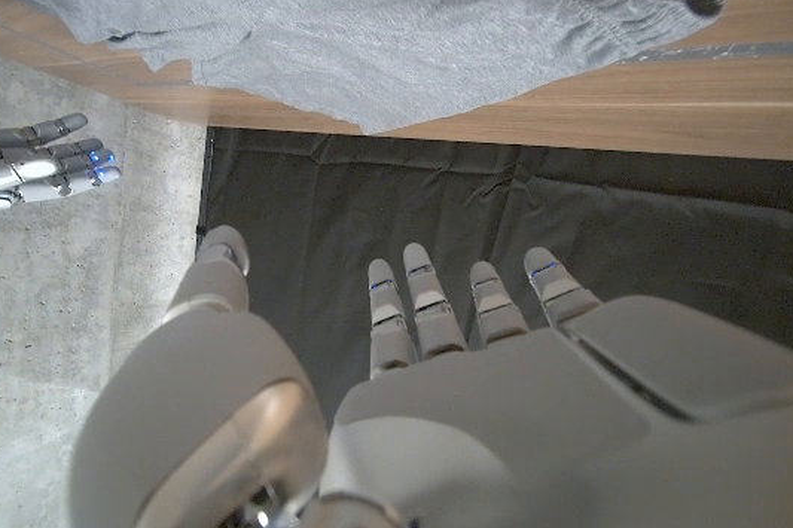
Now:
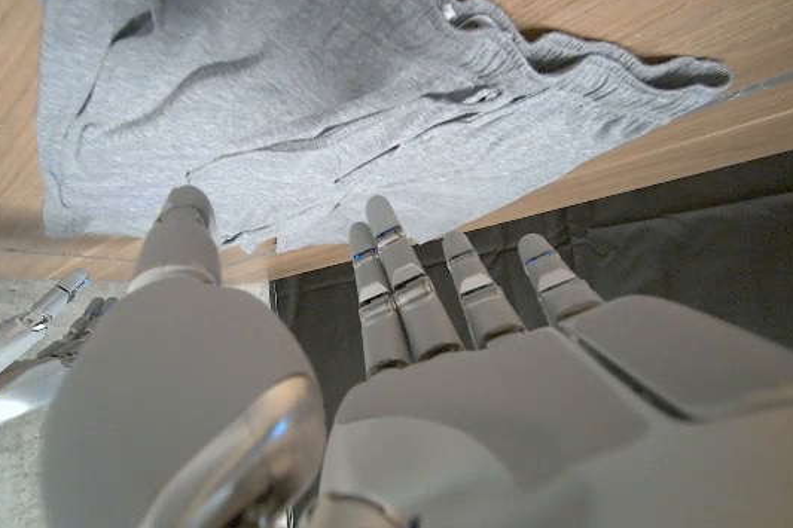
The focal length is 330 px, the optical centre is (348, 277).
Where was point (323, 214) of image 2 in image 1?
[234, 42]
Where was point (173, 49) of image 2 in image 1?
out of view
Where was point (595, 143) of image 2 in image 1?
[554, 58]
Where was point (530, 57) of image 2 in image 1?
out of view
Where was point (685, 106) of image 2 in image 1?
[656, 32]
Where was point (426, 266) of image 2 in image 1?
[369, 164]
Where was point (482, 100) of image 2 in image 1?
out of view
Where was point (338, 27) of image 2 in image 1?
out of view
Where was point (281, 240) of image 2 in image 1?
[196, 67]
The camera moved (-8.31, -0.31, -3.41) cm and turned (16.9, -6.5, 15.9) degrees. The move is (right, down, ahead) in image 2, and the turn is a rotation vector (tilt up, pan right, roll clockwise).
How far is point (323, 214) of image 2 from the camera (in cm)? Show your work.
In image 1: (234, 42)
Lens distortion: small, but non-square pixels can throw off triangulation
Depth ≈ 42.8 cm
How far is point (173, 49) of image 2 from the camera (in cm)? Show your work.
In image 1: out of view, so can't triangulate
Depth ≈ 18.8 cm
